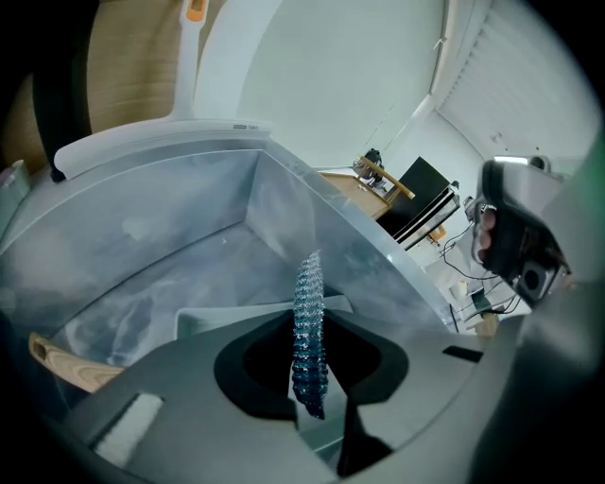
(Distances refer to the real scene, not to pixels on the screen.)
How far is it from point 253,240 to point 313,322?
0.190 meters

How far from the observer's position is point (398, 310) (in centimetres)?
14.3

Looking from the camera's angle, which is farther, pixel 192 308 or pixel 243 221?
pixel 243 221

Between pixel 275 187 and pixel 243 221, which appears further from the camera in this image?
pixel 243 221

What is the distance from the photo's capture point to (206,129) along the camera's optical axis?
0.362 feet

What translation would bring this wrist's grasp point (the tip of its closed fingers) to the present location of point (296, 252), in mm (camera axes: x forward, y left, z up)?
(95, 20, 36)

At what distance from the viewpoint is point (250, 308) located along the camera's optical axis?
138 mm

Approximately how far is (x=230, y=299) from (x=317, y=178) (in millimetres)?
191

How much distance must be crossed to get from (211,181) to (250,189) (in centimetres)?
6.9

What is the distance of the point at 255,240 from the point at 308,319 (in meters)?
0.187

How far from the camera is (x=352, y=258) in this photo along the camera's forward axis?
153mm

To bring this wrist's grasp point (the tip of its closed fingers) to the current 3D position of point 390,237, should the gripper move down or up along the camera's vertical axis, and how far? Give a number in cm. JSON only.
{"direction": "up", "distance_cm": 5.7}

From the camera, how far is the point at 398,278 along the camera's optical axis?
12.9 centimetres

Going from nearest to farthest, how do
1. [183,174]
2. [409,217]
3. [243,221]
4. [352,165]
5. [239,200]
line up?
1. [183,174]
2. [239,200]
3. [243,221]
4. [409,217]
5. [352,165]

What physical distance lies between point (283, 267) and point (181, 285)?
14.8 centimetres

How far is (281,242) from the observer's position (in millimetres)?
217

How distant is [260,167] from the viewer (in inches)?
6.78

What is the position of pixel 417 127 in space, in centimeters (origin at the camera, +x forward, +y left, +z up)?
(212.4, -246.0, 249.5)

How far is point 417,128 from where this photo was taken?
2.137 meters

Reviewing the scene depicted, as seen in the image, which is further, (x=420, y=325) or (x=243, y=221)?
(x=243, y=221)

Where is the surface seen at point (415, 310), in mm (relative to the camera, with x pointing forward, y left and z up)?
(129, -126, -80)

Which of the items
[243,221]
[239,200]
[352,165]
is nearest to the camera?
[239,200]

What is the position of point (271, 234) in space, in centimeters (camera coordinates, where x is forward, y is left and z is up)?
(22.2, 5.2, 1.0)

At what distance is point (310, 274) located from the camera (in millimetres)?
94

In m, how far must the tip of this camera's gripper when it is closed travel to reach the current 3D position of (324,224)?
0.086

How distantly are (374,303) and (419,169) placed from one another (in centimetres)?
142.2

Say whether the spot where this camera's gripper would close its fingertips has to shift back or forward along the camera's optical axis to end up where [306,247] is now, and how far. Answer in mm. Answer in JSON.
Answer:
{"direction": "forward", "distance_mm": 77}
